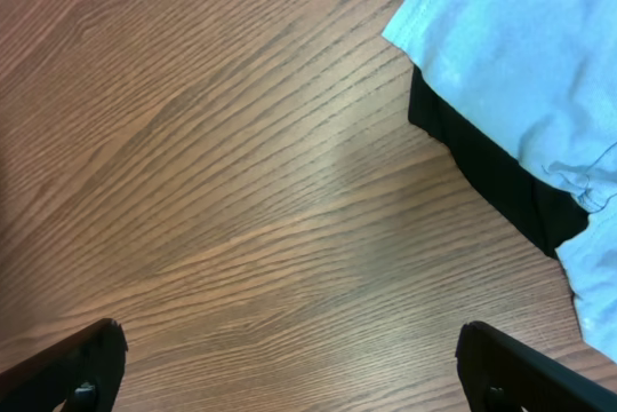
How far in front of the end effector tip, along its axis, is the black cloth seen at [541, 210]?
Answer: 5.3 in.
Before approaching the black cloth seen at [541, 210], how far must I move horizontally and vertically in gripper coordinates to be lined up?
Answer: 6.1 in to the right / 1.0 in down.
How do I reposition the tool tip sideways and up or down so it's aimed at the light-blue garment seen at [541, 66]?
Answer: 5.3 in to the right / 2.2 in up.
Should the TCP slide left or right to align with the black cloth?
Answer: Right.
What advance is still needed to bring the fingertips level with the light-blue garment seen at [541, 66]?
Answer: 5.6 in.
